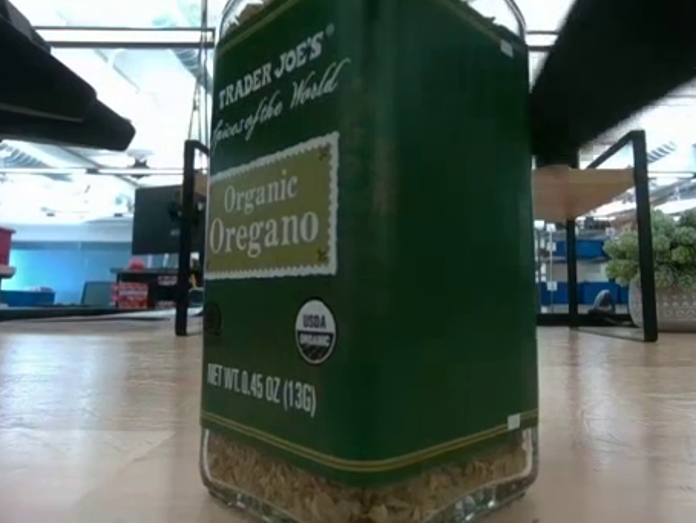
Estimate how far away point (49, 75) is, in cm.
14.9
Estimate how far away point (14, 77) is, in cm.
14.5
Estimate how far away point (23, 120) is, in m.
0.196
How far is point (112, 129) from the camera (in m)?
0.199
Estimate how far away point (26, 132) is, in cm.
19.5
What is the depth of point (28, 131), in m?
0.195
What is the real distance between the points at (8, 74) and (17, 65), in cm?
0.4
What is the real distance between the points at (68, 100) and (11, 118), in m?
0.066
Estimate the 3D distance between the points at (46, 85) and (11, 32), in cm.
1.6
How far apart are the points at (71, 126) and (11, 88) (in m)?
0.053
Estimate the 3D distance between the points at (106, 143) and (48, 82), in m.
0.051
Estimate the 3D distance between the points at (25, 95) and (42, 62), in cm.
1.1
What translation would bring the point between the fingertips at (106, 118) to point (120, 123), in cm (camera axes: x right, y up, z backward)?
-0.6, 0.4, -2.1
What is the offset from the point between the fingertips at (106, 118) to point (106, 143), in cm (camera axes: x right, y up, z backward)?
-1.1, -0.5, -2.0
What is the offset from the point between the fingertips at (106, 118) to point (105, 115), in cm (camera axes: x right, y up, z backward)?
-1.1, 0.6, -2.0
